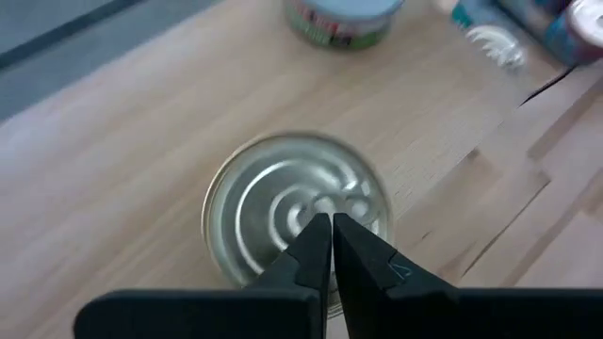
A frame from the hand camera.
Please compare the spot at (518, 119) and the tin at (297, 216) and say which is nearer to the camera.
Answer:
the tin at (297, 216)
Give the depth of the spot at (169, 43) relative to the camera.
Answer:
0.205 meters
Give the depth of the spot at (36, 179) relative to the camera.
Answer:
0.173 meters
